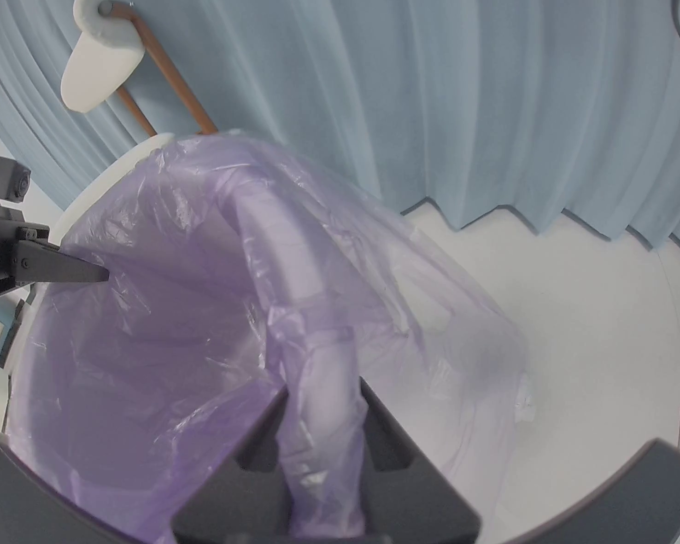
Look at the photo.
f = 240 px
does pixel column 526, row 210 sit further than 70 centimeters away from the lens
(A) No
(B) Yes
(A)

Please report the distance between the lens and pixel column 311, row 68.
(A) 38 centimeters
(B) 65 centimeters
(A)

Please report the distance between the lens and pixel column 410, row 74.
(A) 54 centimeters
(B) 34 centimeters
(B)

